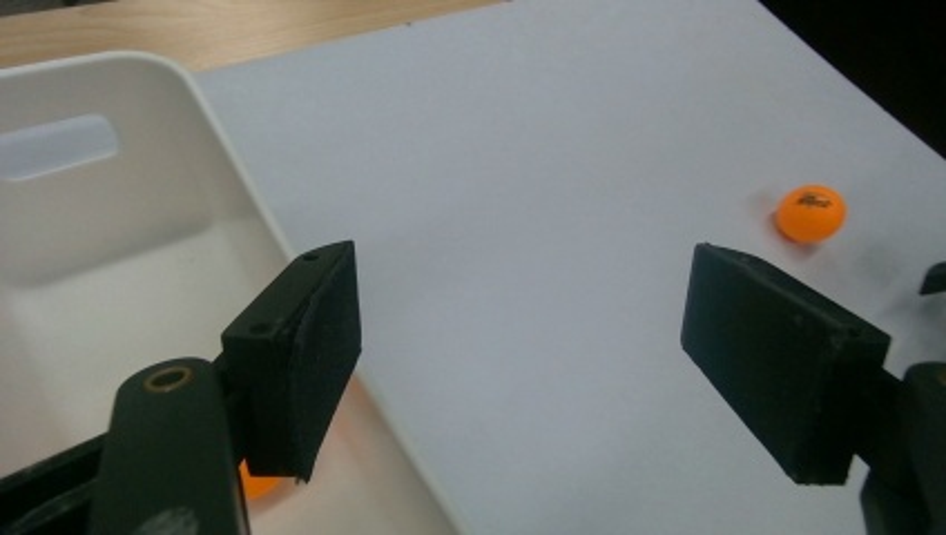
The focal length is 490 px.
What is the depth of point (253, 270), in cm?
23.8
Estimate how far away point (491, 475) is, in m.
0.23
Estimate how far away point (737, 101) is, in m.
0.42
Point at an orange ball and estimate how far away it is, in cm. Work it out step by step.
Position in the image: (813, 208)
Opposite edges: (809, 186), (809, 241)
Span in pixels = 241 - 186 = 55 px
Real span ~ 3.8 cm
Distance = focal length * real span / span in pixels = 490 * 3.8 / 55 = 33.9 cm
